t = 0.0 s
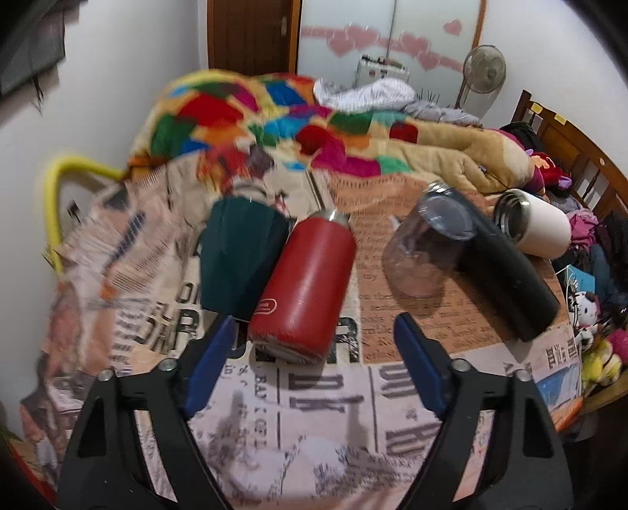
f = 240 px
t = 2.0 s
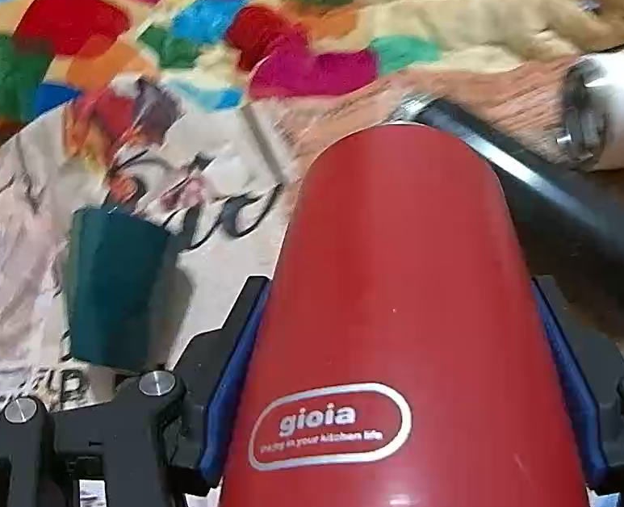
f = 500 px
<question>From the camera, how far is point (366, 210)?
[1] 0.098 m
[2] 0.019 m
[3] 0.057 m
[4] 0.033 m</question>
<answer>1</answer>
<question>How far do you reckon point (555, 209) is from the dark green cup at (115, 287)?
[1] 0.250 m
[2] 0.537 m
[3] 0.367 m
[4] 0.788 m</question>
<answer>1</answer>
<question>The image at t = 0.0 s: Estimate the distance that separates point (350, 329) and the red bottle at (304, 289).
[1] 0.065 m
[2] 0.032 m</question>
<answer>1</answer>
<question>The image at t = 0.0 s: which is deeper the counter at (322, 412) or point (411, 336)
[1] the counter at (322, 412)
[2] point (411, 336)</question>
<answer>1</answer>
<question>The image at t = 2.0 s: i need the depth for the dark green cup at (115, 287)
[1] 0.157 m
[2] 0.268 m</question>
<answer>2</answer>
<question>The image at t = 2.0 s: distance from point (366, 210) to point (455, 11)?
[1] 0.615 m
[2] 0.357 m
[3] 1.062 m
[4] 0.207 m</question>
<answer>1</answer>
